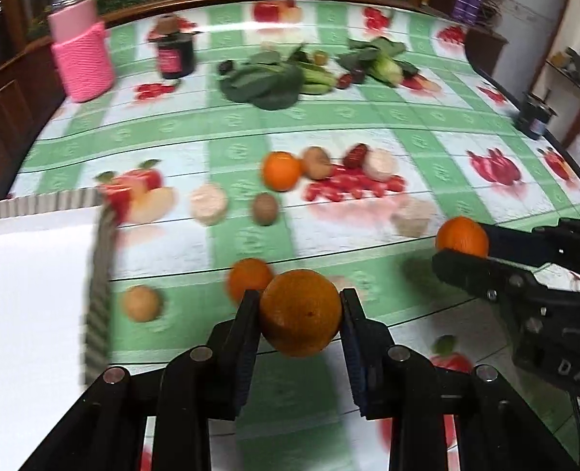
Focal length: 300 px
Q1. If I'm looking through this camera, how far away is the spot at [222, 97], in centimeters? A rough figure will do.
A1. About 32 cm.

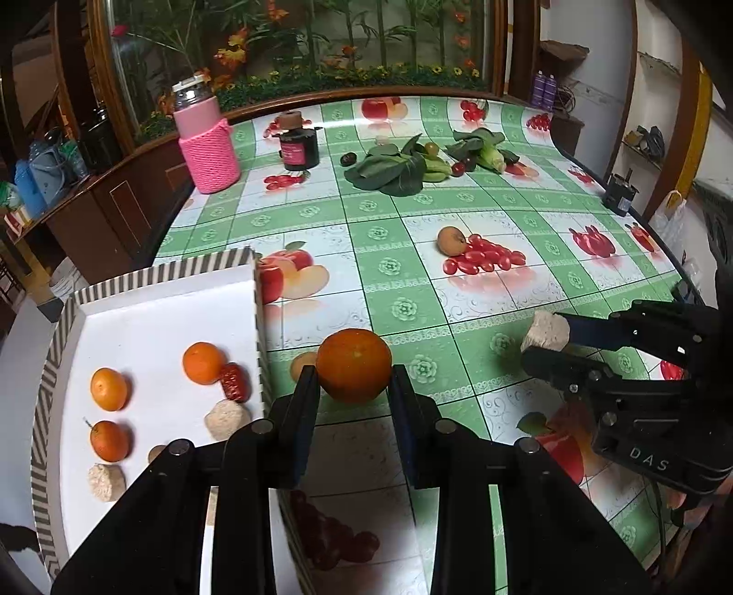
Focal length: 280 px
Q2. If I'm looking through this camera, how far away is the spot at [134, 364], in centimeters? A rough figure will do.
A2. About 18 cm.

